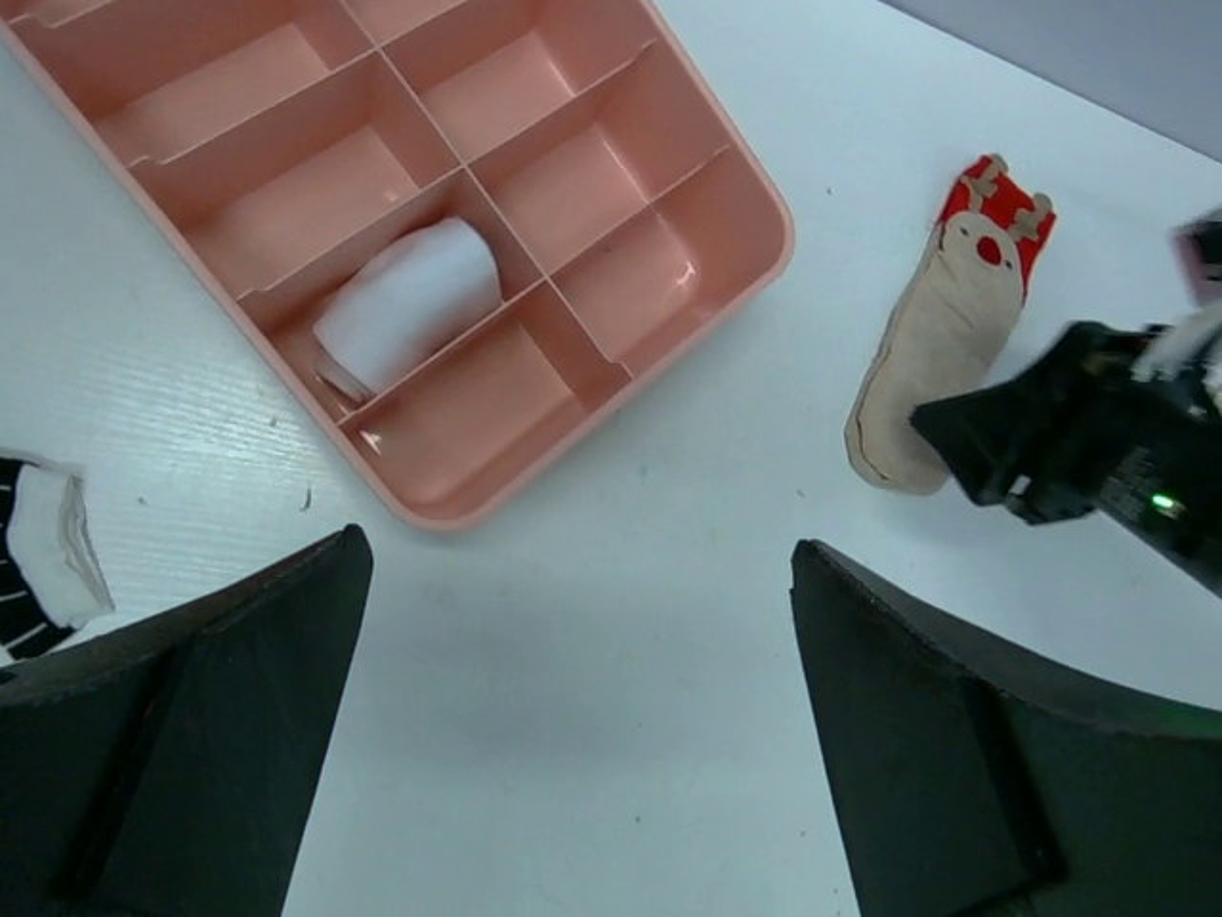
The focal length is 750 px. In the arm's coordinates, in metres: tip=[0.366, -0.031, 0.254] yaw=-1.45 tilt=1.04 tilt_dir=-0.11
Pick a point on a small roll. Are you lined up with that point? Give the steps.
Small roll: at (434, 281)
Spot straight below the gripper: (420, 550)
Error right in the picture ≈ -0.007 m
Error up in the picture ≈ 0.120 m
Picture right, in the arm's axes = (cos(yaw), sin(yaw)) = (cos(-1.45), sin(-1.45)) = (0.121, -0.993)
Picture up, in the arm's axes = (-sin(yaw), cos(yaw)) = (0.993, 0.121)
Move = error right × picture right + error up × picture up = -0.007 × (0.121, -0.993) + 0.120 × (0.993, 0.121) = (0.118, 0.021) m
New position = tip + move = (0.366, -0.031) + (0.118, 0.021) = (0.484, -0.010) m
Distance to move = √(0.118² + 0.021²) = 0.120 m
Lined up (within 0.02 m)? 0.120 ≥ 0.02, so no
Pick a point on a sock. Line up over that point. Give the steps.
Sock: at (957, 314)
Spot straight below the gripper: (420, 550)
Error right in the picture ≈ 0.336 m
Error up in the picture ≈ 0.160 m
Picture right, in the arm's axes = (cos(yaw), sin(yaw)) = (cos(-1.45), sin(-1.45)) = (0.121, -0.993)
Picture up, in the arm's axes = (-sin(yaw), cos(yaw)) = (0.993, 0.121)
Move = error right × picture right + error up × picture up = 0.336 × (0.121, -0.993) + 0.160 × (0.993, 0.121) = (0.200, -0.314) m
New position = tip + move = (0.366, -0.031) + (0.200, -0.314) = (0.566, -0.345) m
Distance to move = √(0.200² + (-0.314)²) = 0.372 m
Lined up before moving (within 0.02 m)? 0.372 ≥ 0.02, so no
